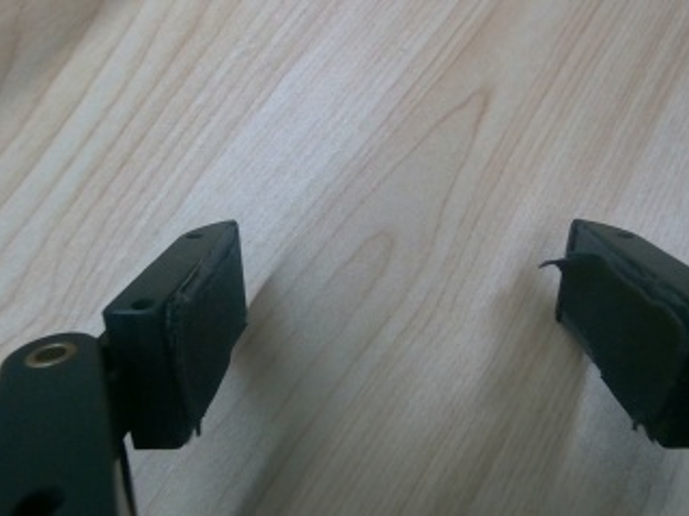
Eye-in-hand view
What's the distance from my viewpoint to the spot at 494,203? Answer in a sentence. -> The range from the camera to the spot at 494,203 is 4.4 in.
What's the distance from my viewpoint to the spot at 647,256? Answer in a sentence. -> The range from the camera to the spot at 647,256 is 2.9 in.
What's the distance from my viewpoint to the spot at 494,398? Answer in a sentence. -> The range from the camera to the spot at 494,398 is 3.8 in.
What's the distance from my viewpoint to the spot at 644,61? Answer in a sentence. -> The range from the camera to the spot at 644,61 is 4.8 in.
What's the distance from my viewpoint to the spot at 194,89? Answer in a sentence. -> The range from the camera to the spot at 194,89 is 5.1 in.
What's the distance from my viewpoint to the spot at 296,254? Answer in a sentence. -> The range from the camera to the spot at 296,254 is 4.3 in.
